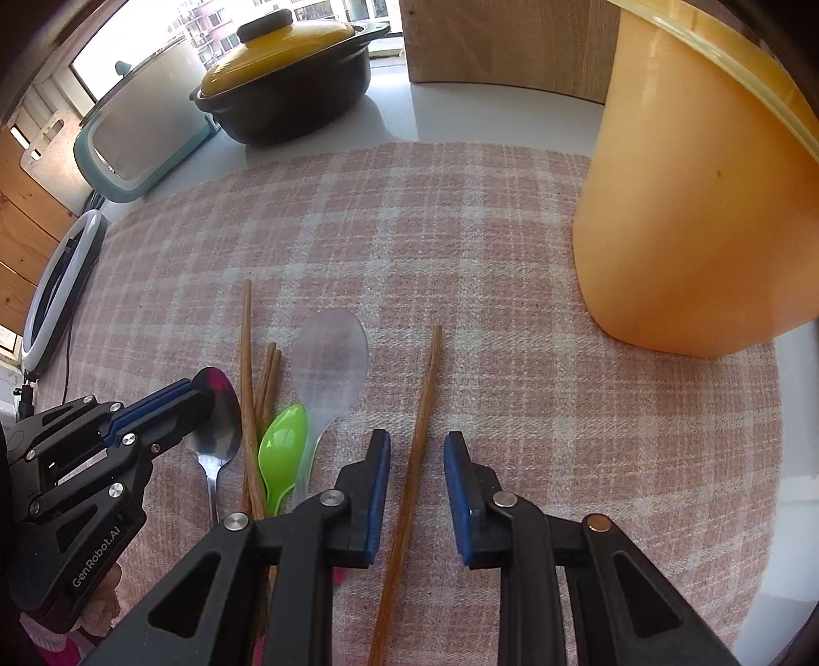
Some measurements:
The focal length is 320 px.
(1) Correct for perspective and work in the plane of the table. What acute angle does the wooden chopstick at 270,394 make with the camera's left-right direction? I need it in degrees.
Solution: 85°
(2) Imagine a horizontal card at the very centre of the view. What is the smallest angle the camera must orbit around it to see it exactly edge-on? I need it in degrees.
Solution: 68°
